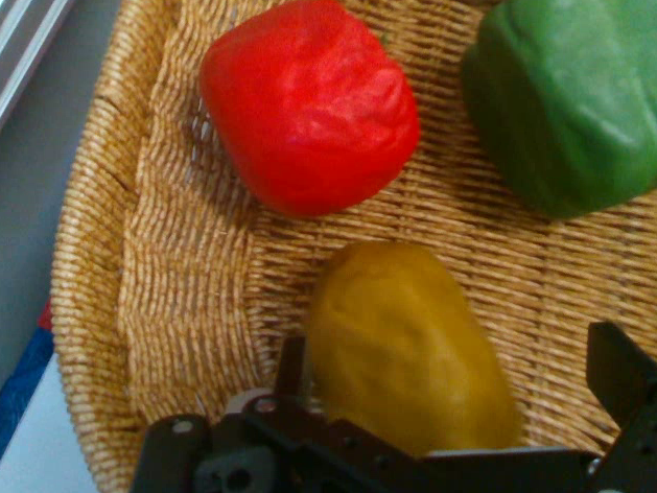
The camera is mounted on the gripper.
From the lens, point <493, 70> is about 22.6 cm away.
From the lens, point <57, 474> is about 27.6 cm away.
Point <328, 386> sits 19.7 cm from the camera.
